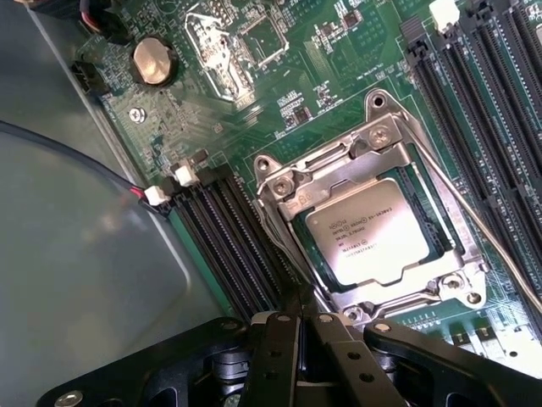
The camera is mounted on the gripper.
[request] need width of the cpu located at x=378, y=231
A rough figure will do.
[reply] About 4 cm.
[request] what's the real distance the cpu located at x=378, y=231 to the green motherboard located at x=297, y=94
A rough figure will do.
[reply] About 7 cm.
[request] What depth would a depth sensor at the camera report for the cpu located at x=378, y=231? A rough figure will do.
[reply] About 14 cm.
